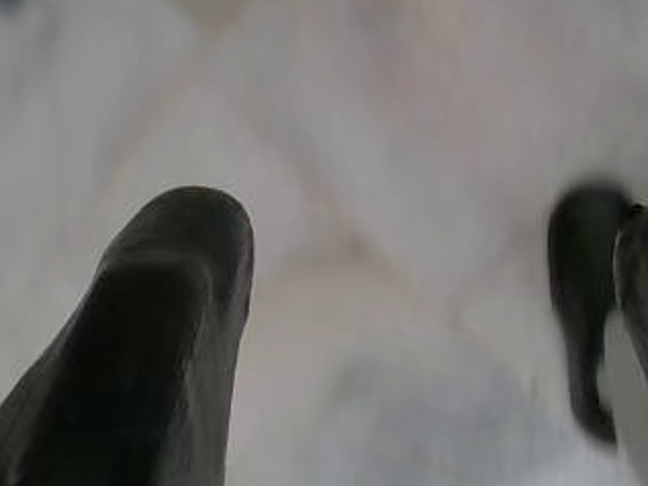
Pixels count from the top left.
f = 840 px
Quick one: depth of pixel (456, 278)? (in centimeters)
I'd estimate 63.6 centimeters.

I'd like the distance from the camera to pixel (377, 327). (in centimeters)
Pixel (377, 327) sits about 64.8 centimeters away.

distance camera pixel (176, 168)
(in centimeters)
That's 65.5 centimeters.

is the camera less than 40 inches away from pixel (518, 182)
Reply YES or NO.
YES

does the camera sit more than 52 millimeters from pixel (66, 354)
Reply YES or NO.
YES

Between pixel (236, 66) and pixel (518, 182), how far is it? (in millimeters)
approx 235 millimeters

